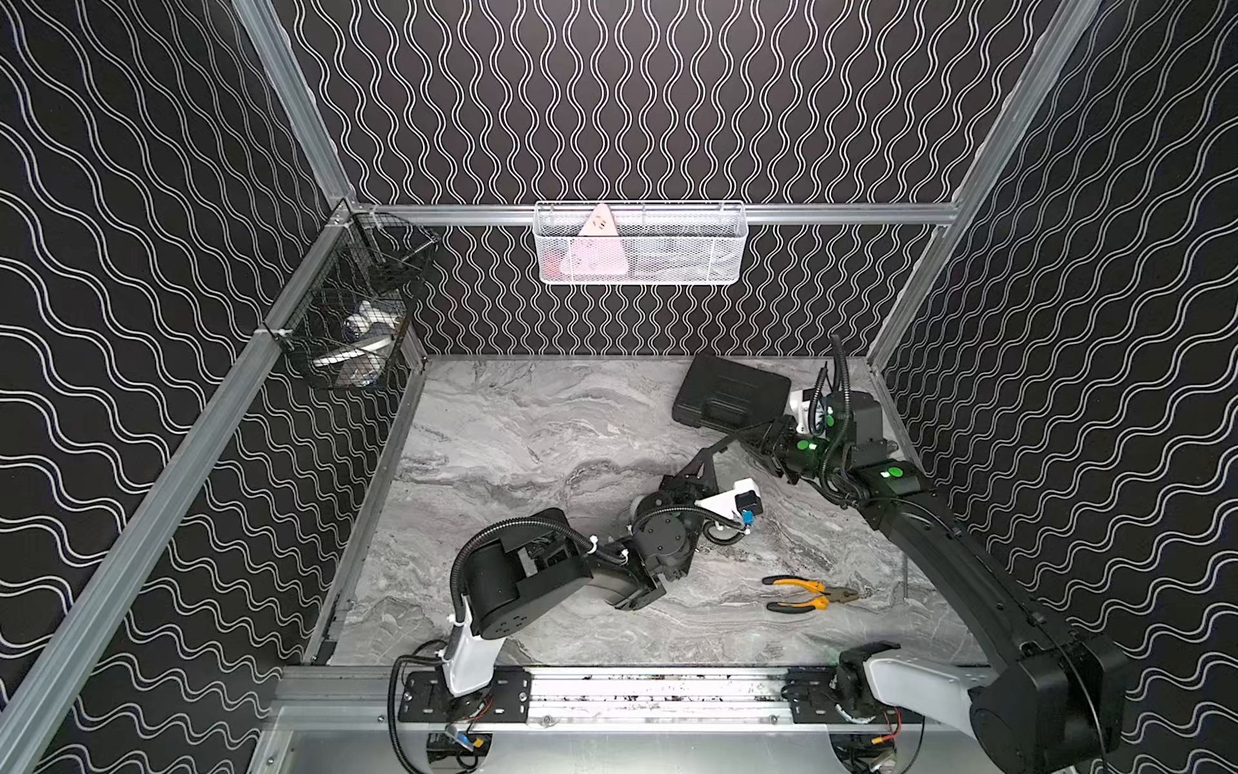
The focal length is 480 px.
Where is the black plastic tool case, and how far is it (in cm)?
(716, 393), 109.0 cm
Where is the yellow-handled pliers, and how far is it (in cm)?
(825, 593), 86.3 cm
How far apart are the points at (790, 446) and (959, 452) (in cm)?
49.8
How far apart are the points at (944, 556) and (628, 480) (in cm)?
61.1
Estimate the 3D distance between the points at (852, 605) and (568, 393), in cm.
72.2
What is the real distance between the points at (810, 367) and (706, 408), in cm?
35.6
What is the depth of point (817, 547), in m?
0.922
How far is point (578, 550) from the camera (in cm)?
53.6
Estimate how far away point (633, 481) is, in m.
1.011
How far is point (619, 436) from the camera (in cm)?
108.2
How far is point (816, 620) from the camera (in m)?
0.836
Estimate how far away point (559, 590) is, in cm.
48.8
